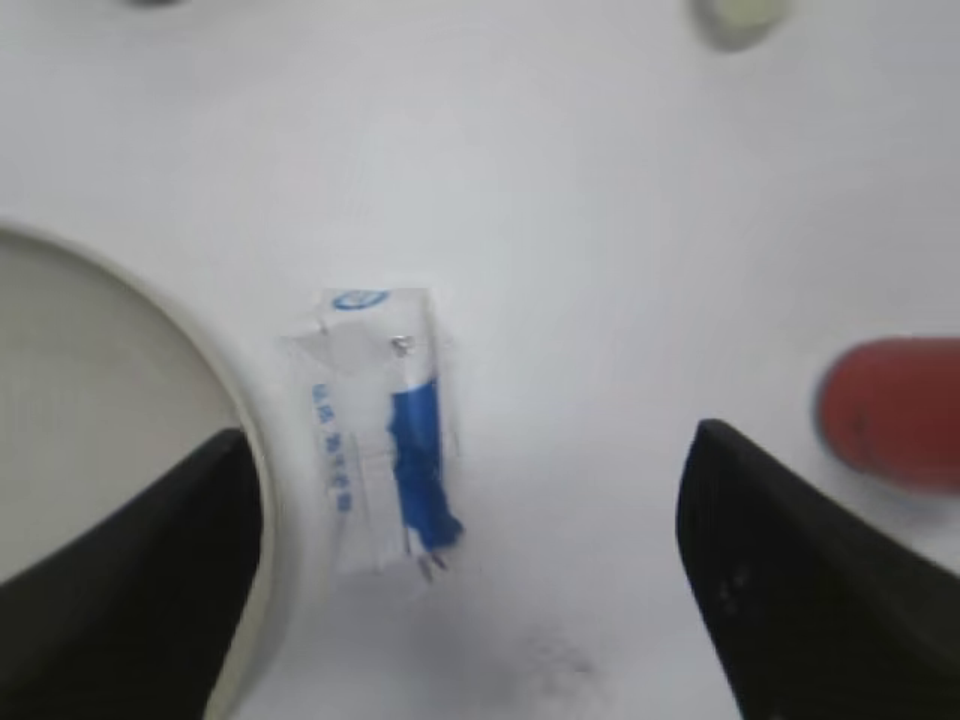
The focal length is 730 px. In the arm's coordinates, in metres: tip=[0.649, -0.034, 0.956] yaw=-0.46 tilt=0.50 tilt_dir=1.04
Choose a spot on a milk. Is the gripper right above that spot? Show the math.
Milk: at (380, 434)
Going straight down, the gripper lands at: (451, 426)
Error right in the picture: about -0.029 m
Error up in the picture: about -0.003 m
Picture right, in the arm's axes = (cos(yaw), sin(yaw)) = (cos(-0.46), sin(-0.46)) = (0.896, -0.444)
Picture up, in the arm's axes = (-sin(yaw), cos(yaw)) = (0.444, 0.896)
Move = error right * picture right + error up * picture up = -0.029 * (0.896, -0.444) + (-0.003) * (0.444, 0.896) = (-0.027, 0.010) m
Goal = tip + move = (0.649, -0.034) + (-0.027, 0.010) = (0.622, -0.024) m
Distance to move = sqrt((-0.027)^2 + 0.010^2) = 0.029 m
Lined up (within 0.02 m)? 0.029 >= 0.02, so no
